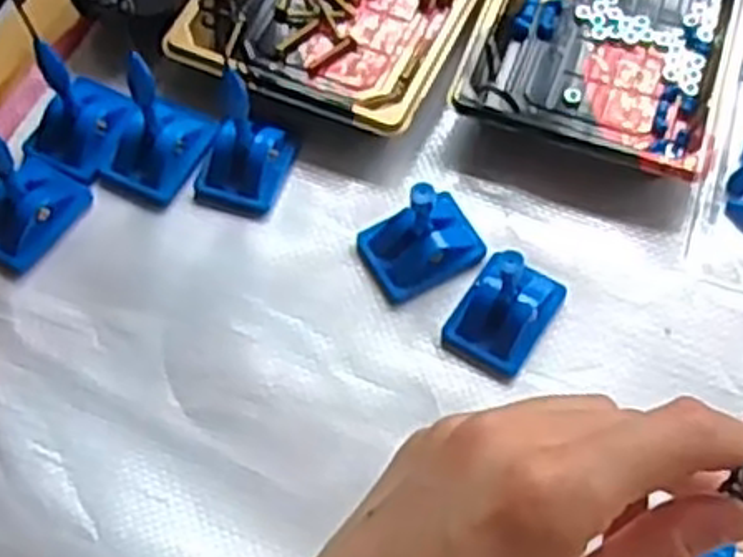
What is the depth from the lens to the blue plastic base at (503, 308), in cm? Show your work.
Edge pixels: (534, 269), (471, 364)
Real size parallel to the image plane: about 4.4 cm
Size in the image = sqrt((534 - 471)^2 + (364 - 269)^2) = 114 px
Focal length: about 1040 px
Distance from the camera = focal length * real size / size in the image = 1040 * 4.4 / 114 = 40.1 cm
